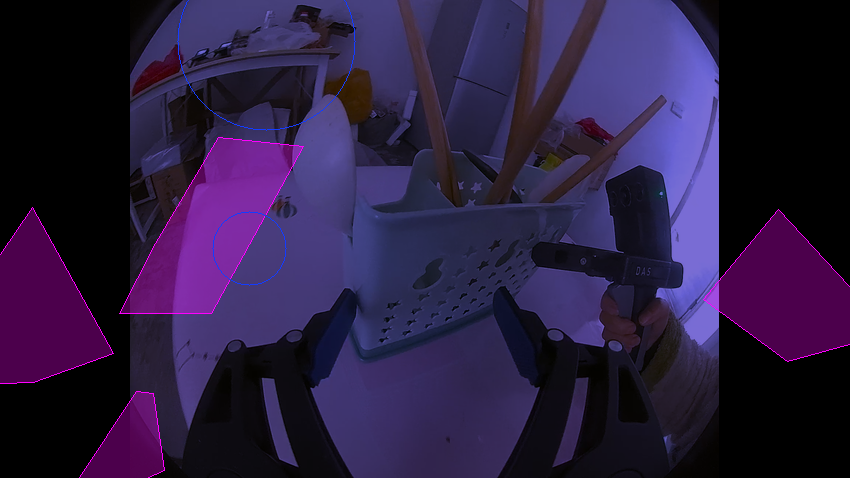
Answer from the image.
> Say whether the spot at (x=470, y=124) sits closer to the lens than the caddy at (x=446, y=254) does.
No
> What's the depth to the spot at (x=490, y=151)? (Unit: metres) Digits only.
2.03
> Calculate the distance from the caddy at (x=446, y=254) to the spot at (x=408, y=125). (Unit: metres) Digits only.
2.01
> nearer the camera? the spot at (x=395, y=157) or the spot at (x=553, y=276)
spot at (x=553, y=276)
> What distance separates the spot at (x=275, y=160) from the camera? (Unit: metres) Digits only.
1.06
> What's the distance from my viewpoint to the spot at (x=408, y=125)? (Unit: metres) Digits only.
1.85
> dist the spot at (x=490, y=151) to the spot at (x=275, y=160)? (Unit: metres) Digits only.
1.82
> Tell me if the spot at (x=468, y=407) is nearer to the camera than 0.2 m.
Yes
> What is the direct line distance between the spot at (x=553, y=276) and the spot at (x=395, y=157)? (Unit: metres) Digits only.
1.62
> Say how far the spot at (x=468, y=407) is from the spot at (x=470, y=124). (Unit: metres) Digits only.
1.90
